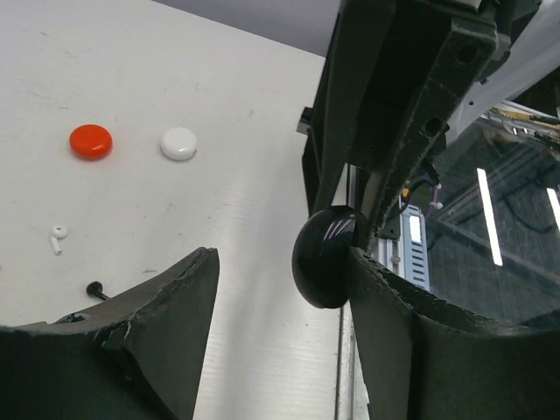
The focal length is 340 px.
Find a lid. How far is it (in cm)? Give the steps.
Location: (324, 257)
Edges: (311, 305), (339, 205)
Size in pixels = √((339 - 311)² + (305 - 205)²) = 104 px
True size ≈ 4.8 cm
Depth = focal length × true size / size in pixels = 340 × 4.8 / 104 = 15.7 cm
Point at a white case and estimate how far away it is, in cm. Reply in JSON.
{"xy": [178, 143], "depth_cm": 46.2}
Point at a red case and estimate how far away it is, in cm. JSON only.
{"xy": [90, 142], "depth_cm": 42.7}
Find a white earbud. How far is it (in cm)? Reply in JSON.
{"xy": [58, 237], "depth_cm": 37.9}
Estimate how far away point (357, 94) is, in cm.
16.1
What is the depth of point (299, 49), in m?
0.66
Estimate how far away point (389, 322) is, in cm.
8.4
